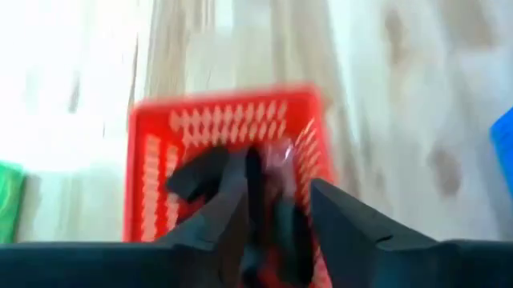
Which way in the onboard image, up or down, gets the tool pointing at the red basket at (236, 119)? Answer in a sentence.

Head up to aim at the red basket at (236, 119).

How far should the end effector advance along its axis to be level with the red basket at (236, 119)? Roughly is fine. Tell me briefly.

About 72 mm.

am i left of the red basket at (236, 119)
Answer yes or no.

no

Looking at the image, does the blue basket at (501, 130) sit to the right of the end effector? Answer yes or no.

yes

Along the direction of approach, how far does the blue basket at (501, 130) lie ahead of the tips? Roughly is fine. Tell me briefly.

Still 80 mm.

